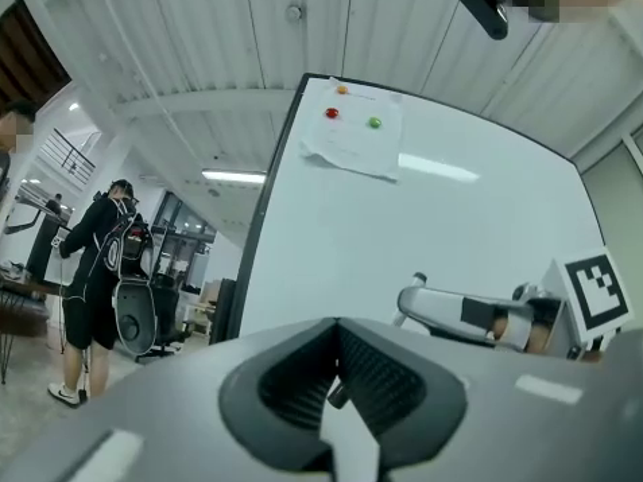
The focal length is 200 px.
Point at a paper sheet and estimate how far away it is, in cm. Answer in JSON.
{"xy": [353, 133], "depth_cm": 40.8}
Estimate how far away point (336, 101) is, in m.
0.445
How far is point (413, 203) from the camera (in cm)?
35.9
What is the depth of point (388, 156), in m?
0.394
